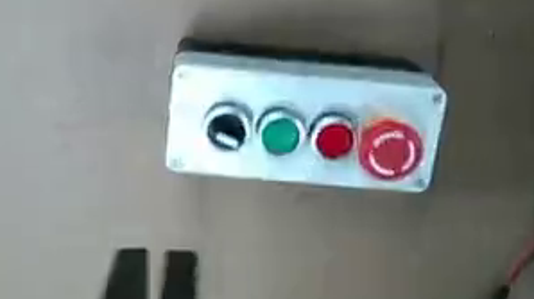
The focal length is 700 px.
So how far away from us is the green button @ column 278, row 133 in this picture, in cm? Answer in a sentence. The scene depth at the green button @ column 278, row 133 is 42.4 cm.
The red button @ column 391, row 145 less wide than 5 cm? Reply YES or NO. YES
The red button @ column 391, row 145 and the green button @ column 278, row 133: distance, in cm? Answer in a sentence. Taking depth into account, the red button @ column 391, row 145 and the green button @ column 278, row 133 are 6.8 cm apart.
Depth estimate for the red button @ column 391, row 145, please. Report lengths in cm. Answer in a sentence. The z-distance from the camera to the red button @ column 391, row 145 is 41.7 cm.
